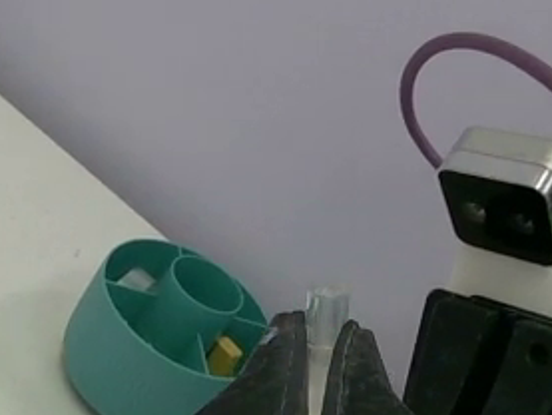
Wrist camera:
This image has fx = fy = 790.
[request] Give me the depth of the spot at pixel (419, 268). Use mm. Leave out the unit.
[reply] 803
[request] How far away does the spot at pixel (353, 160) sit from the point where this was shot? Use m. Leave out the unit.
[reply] 0.806
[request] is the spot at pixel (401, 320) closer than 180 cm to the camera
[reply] yes
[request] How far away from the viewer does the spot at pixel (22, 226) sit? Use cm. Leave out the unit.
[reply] 73.3
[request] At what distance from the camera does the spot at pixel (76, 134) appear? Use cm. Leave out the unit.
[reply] 92.1
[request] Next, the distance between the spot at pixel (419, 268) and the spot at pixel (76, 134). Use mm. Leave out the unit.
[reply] 417
